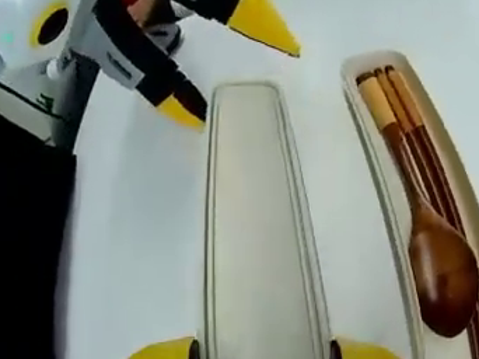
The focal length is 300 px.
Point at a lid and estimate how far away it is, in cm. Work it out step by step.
Location: (261, 261)
Edge pixels: (205, 264), (318, 268)
Size in pixels = √((318 - 205)² + (268 - 264)²) = 113 px
Physical size ≈ 5.1 cm
Distance = focal length × physical size / size in pixels = 300 × 5.1 / 113 = 13.5 cm
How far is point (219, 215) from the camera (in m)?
0.141
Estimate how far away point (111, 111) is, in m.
0.305
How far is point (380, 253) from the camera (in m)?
0.159
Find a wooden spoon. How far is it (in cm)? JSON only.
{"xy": [434, 240], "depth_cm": 13.6}
